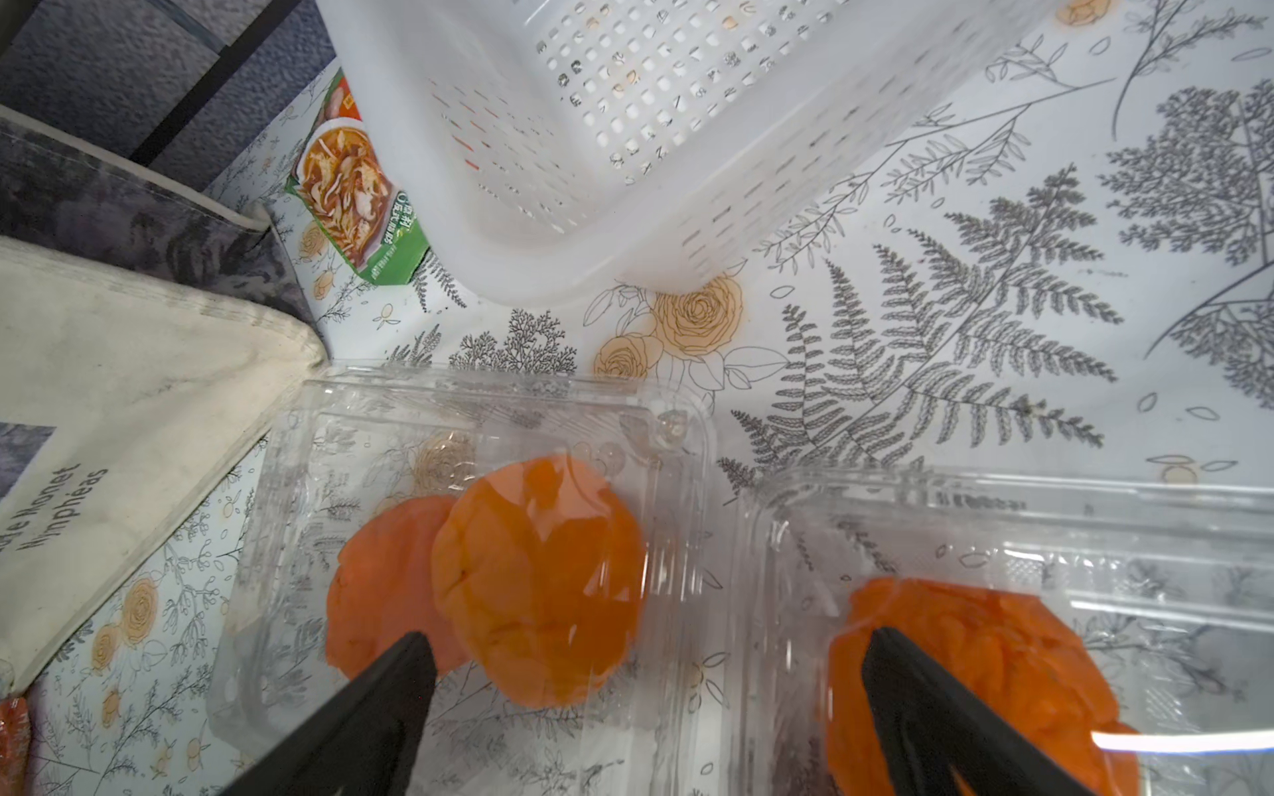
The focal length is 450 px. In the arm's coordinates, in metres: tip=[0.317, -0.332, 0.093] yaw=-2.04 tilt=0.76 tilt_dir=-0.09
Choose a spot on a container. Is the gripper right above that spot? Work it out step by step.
Container: at (1148, 562)
Spot straight below the gripper: (715, 585)
Offset right in the picture ≈ 0.126 m
Offset up in the picture ≈ 0.012 m
Picture right, in the arm's axes = (cos(yaw), sin(yaw)) = (cos(-2.04), sin(-2.04)) = (-0.452, -0.892)
Picture up, in the arm's axes = (-sin(yaw), cos(yaw)) = (0.892, -0.452)
Move = offset right · picture right + offset up · picture up = 0.126 · (-0.452, -0.892) + 0.012 · (0.892, -0.452) = (-0.046, -0.118) m
New position = tip + move = (0.317, -0.332) + (-0.046, -0.118) = (0.271, -0.450) m
Length of the move = √((-0.046)² + (-0.118)²) = 0.127 m
Lined up (within 0.02 m)? 0.127 ≥ 0.02, so no
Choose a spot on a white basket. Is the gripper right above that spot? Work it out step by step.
White basket: at (599, 142)
Spot straight below the gripper: (715, 585)
Offset right in the picture ≈ -0.050 m
Offset up in the picture ≈ 0.194 m
Picture right, in the arm's axes = (cos(yaw), sin(yaw)) = (cos(-2.04), sin(-2.04)) = (-0.452, -0.892)
Picture up, in the arm's axes = (-sin(yaw), cos(yaw)) = (0.892, -0.452)
Move = offset right · picture right + offset up · picture up = -0.050 · (-0.452, -0.892) + 0.194 · (0.892, -0.452) = (0.196, -0.043) m
New position = tip + move = (0.317, -0.332) + (0.196, -0.043) = (0.513, -0.375) m
Length of the move = √(0.196² + (-0.043)²) = 0.201 m
Lined up (within 0.02 m)? 0.201 ≥ 0.02, so no
